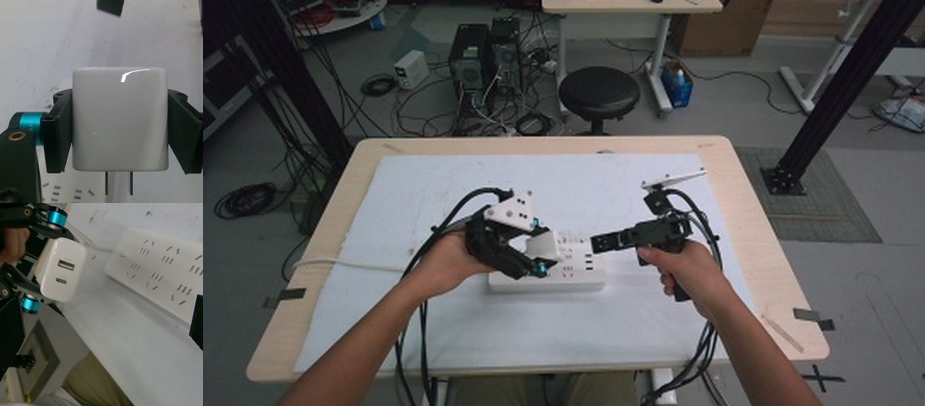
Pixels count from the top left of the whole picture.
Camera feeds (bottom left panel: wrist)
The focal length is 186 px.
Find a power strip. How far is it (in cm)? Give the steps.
Location: (181, 274)
Edges: (181, 319), (198, 244)
Span in pixels = √((198 - 181)² + (319 - 244)²) = 77 px
Actual span ≈ 9.1 cm
Distance = focal length · actual span / span in pixels = 186 · 9.1 / 77 = 22.0 cm
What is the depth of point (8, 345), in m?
0.081
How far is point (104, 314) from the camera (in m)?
0.333
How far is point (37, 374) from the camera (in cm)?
166.1
